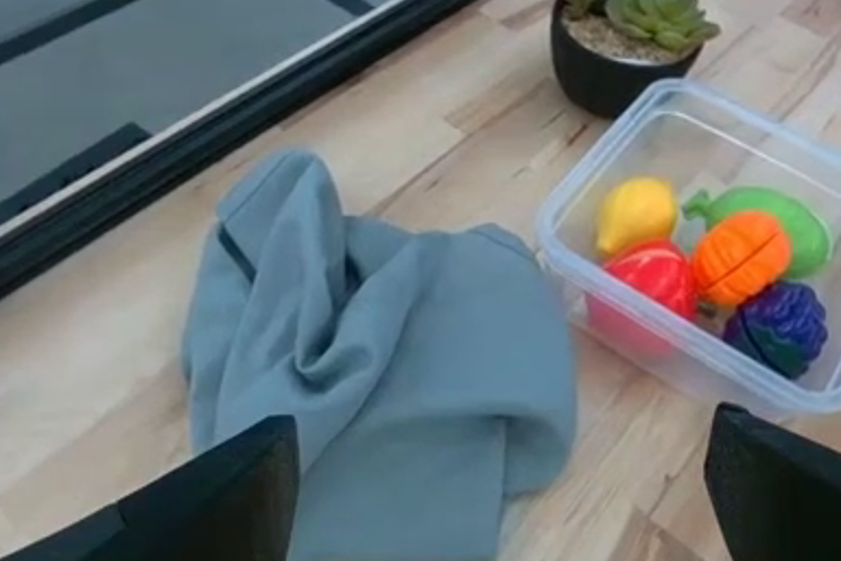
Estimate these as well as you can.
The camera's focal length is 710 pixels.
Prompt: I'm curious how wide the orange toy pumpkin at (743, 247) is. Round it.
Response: Around 5 centimetres

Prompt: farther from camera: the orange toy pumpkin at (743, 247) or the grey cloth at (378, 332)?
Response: The orange toy pumpkin

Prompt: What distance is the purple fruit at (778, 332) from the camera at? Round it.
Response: Around 35 centimetres

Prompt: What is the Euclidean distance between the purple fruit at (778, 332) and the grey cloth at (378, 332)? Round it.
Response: Around 20 centimetres

